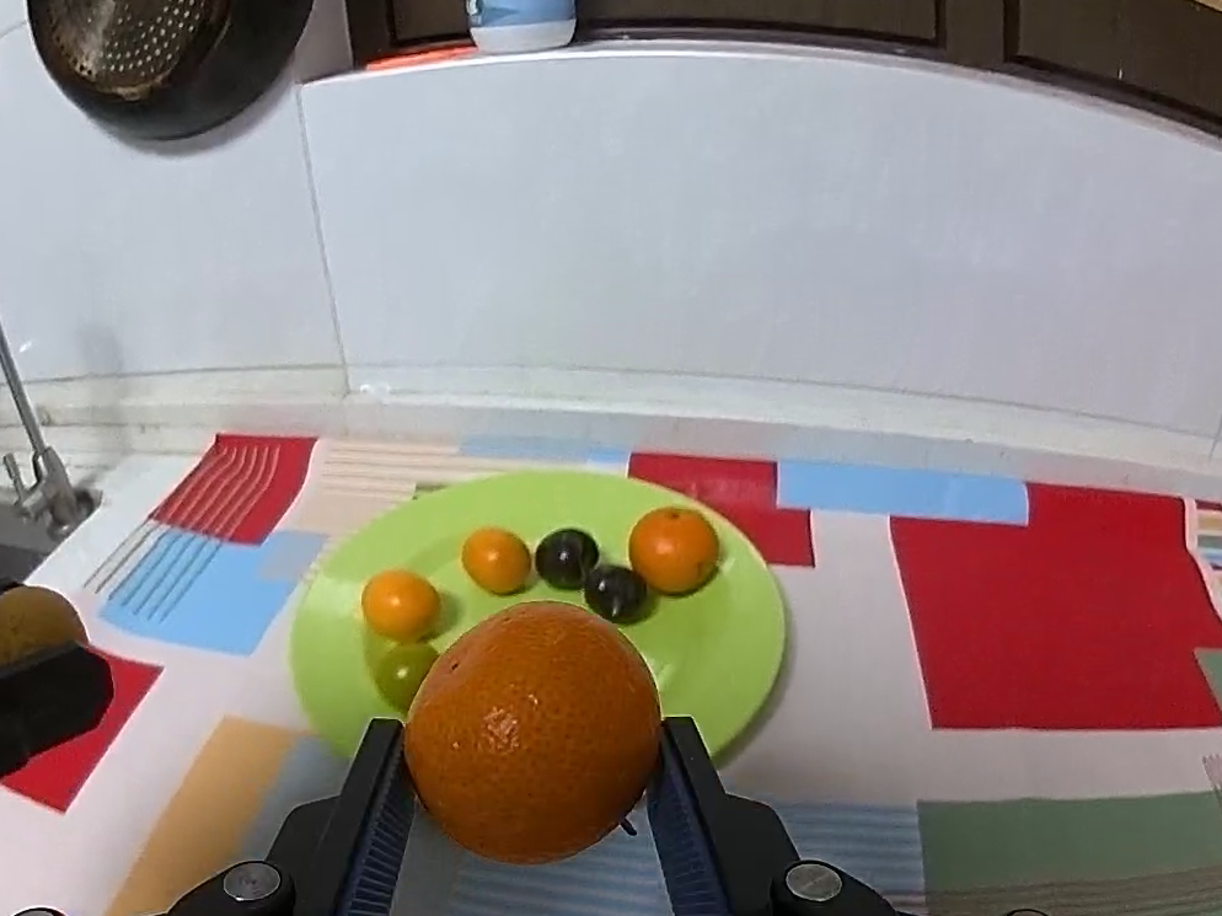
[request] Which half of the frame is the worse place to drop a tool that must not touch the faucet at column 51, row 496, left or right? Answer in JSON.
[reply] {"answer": "left"}
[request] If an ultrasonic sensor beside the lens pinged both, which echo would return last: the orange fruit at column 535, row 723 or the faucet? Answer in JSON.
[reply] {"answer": "the faucet"}
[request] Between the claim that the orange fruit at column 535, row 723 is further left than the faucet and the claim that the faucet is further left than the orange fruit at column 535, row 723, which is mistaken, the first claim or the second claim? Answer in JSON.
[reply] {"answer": "the first claim"}
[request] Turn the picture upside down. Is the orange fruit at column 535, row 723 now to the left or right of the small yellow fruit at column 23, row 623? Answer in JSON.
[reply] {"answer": "left"}
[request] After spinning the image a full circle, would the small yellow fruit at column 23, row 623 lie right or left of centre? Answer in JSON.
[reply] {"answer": "left"}
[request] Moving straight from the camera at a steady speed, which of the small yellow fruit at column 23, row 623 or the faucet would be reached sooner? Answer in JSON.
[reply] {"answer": "the small yellow fruit"}
